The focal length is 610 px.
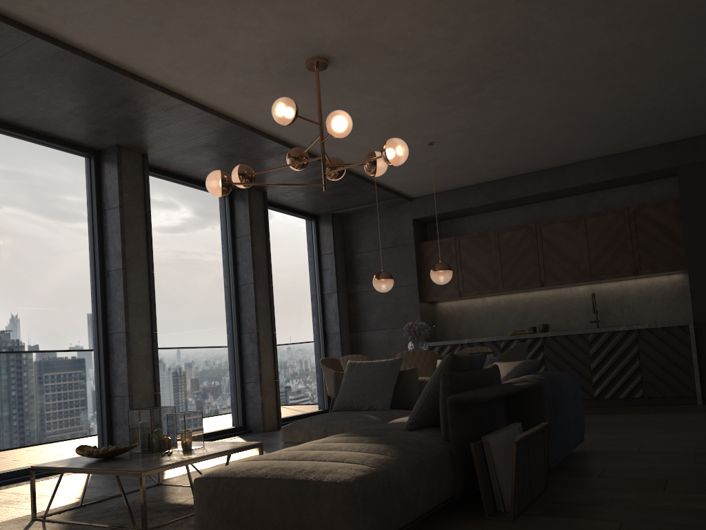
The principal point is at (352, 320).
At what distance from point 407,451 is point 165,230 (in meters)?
4.81

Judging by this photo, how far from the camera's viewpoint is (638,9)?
422cm

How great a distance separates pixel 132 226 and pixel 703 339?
6.31 metres

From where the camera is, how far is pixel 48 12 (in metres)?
3.77

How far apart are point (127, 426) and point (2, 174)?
244 centimetres

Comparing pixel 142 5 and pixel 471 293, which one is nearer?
pixel 142 5

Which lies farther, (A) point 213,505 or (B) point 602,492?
(B) point 602,492

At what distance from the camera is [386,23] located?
417cm

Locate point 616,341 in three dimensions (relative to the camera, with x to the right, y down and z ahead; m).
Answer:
(3.16, 0.24, 7.31)

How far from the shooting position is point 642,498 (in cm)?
299

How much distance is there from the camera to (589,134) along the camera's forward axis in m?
6.69

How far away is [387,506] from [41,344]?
4140 mm

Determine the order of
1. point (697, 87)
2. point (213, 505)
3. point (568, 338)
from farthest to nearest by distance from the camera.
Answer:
1. point (568, 338)
2. point (697, 87)
3. point (213, 505)

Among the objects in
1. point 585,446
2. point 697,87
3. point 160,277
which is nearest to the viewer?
point 585,446

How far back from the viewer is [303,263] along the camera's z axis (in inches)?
350

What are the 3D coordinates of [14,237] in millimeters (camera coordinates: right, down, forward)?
(-2888, -708, 5189)

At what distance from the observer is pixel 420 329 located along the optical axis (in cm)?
649

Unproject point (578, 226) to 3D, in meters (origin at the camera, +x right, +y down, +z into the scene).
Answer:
(2.87, -1.20, 7.77)

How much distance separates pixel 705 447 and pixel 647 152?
4.31 meters

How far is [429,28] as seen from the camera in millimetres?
4274

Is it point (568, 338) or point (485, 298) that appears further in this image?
point (485, 298)

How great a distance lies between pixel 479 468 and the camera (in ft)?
9.40

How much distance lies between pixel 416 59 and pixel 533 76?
1.13 m
